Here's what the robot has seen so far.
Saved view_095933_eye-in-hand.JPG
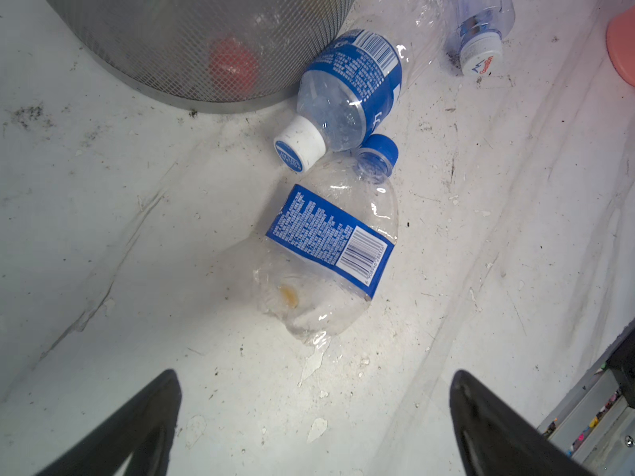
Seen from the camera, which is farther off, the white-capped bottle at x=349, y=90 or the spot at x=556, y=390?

spot at x=556, y=390

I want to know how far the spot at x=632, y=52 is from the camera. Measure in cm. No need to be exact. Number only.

32

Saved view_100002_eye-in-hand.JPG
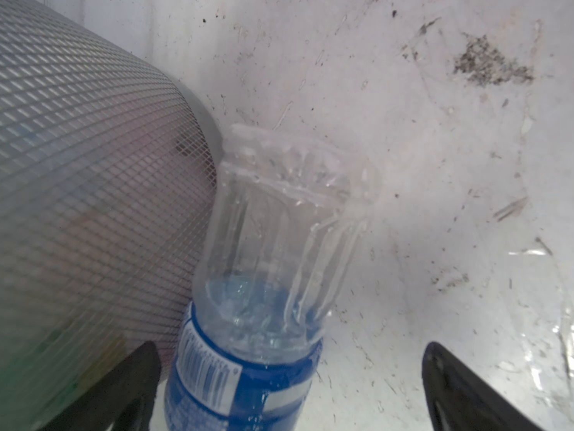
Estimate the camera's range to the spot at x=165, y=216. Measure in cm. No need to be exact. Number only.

11

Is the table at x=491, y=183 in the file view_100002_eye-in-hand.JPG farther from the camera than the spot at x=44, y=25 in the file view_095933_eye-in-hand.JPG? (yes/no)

no

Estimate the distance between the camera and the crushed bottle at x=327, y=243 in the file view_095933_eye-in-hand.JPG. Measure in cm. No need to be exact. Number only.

19

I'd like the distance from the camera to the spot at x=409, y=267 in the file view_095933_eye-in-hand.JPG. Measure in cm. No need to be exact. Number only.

23

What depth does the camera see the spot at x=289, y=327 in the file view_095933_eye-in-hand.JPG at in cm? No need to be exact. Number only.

20

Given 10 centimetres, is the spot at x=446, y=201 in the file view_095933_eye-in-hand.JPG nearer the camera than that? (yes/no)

no

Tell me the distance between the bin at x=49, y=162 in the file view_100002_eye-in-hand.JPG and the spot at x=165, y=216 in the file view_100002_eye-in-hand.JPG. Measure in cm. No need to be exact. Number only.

4

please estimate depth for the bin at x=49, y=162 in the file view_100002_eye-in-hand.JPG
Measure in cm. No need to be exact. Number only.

8

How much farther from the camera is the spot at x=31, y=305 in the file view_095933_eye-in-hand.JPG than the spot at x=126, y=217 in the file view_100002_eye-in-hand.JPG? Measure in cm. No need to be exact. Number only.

7

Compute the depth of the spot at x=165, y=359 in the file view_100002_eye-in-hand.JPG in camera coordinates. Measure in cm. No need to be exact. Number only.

12

